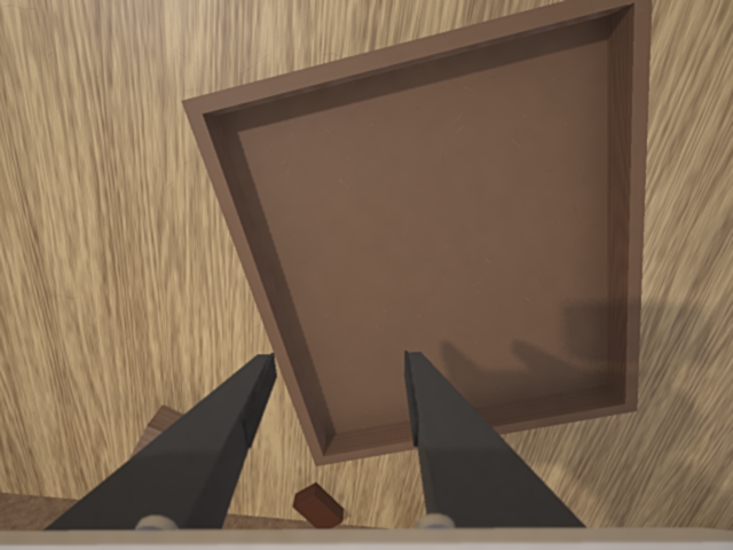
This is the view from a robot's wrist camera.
**From the camera, how far is the tray at (447, 220) in m? Answer in JSON.**
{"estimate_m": 0.226}

**What distance separates the block at (318, 507) from the camera in m? Answer in JSON.**
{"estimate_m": 0.300}

**Please give distance of the tray at (447, 220) from the block at (318, 507). (Unit: m) Answer in JSON.**
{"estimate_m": 0.245}

**Report the depth value at point (56, 163). (Unit: m) Answer in JSON.**
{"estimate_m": 0.218}

